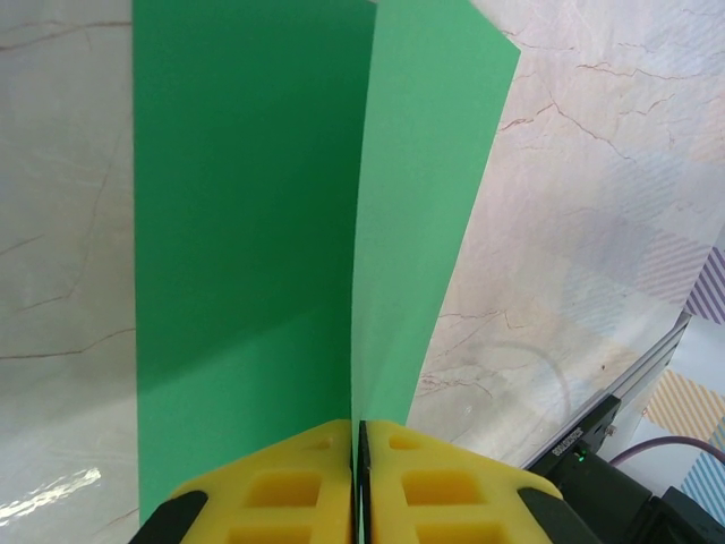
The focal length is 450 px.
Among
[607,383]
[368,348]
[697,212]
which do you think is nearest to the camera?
[368,348]

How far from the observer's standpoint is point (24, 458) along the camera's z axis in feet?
0.279

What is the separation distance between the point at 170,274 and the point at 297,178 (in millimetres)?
34

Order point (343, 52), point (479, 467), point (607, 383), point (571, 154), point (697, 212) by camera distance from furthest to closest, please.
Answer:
point (607, 383) > point (697, 212) > point (571, 154) > point (343, 52) > point (479, 467)

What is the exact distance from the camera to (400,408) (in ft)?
0.557

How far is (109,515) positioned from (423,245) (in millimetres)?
108

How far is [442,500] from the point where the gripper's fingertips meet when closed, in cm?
2.6

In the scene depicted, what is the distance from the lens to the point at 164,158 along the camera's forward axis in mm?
79

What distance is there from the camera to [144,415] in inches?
3.87

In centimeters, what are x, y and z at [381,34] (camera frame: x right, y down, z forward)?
(0.5, -5.2, 9.6)

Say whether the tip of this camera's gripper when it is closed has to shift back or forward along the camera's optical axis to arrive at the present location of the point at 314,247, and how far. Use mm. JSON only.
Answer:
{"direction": "forward", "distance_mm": 17}

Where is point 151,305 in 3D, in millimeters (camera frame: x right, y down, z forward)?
(-41, 6, 89)

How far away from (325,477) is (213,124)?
0.064 m

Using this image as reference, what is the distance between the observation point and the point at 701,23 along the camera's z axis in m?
0.207

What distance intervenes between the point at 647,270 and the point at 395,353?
26.7cm

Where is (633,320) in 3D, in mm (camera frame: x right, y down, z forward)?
(228, 38, 362)

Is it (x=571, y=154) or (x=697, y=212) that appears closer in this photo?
(x=571, y=154)

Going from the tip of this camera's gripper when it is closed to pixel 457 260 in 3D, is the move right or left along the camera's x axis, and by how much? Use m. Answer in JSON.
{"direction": "right", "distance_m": 0.034}

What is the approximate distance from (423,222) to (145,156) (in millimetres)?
80

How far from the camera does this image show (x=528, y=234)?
181mm

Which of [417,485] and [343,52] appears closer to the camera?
[417,485]

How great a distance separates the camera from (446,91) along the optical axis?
11.6 cm

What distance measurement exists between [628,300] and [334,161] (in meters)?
0.308

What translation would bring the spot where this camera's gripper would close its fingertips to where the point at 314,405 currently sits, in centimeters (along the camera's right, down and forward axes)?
(-1.4, 0.5, 4.3)

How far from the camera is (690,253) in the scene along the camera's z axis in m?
0.402

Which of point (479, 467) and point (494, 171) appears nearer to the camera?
point (479, 467)

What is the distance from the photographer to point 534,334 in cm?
23.2
